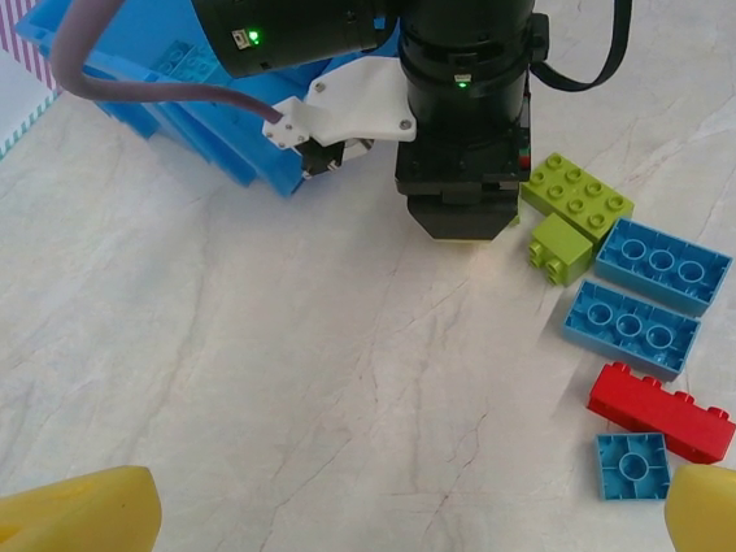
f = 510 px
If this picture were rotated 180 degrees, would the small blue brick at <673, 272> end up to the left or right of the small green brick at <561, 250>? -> left
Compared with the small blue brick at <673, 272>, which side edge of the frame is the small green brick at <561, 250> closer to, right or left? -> left
